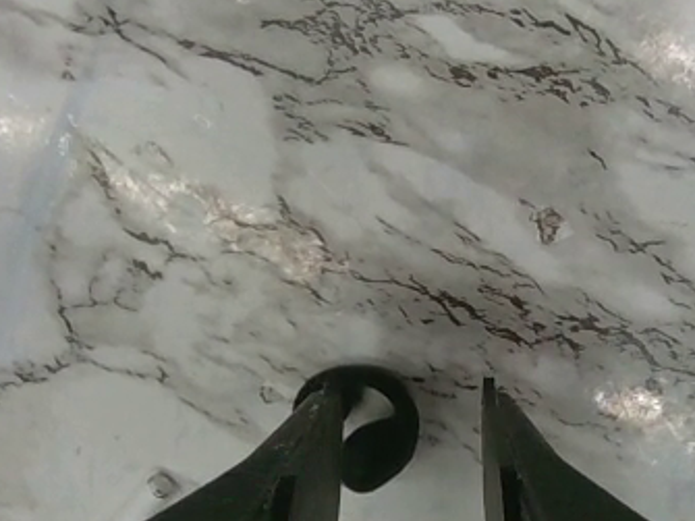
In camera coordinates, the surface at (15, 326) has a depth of 0.19 meters.
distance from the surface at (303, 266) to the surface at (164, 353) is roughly 0.04 meters
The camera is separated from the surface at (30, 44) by 0.17 meters.
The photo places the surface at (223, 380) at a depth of 0.18 meters.
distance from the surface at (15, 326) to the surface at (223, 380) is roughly 0.05 meters
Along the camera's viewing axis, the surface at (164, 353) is 0.18 meters out.
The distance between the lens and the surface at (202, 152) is 0.17 meters.
